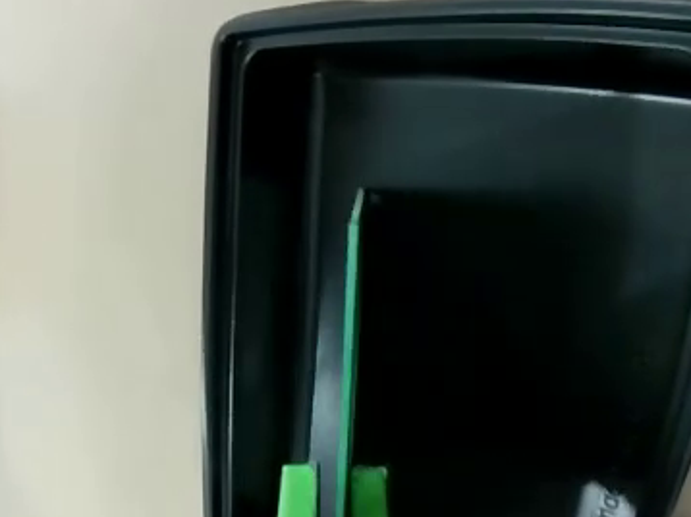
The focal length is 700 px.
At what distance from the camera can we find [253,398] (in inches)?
8.05

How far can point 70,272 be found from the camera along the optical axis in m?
0.334

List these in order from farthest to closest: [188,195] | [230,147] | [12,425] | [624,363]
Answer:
[12,425], [188,195], [230,147], [624,363]

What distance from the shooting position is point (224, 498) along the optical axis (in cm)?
20.7

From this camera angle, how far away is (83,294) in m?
0.323

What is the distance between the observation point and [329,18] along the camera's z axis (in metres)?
0.153

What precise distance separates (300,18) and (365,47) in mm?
18

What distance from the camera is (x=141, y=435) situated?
298 millimetres

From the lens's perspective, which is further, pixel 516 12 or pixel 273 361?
pixel 273 361

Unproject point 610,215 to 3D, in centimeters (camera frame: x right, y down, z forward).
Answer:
(5.8, -1.0, 14.3)

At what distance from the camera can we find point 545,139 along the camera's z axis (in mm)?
152

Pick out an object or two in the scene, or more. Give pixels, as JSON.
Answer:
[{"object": "green BCB", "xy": [348, 344]}]

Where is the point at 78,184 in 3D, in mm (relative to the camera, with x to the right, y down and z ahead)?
(-129, -38, 317)

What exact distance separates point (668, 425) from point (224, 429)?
0.134 m

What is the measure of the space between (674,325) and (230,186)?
11.9 centimetres

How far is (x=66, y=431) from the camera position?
1.199ft

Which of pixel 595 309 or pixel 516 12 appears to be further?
pixel 595 309
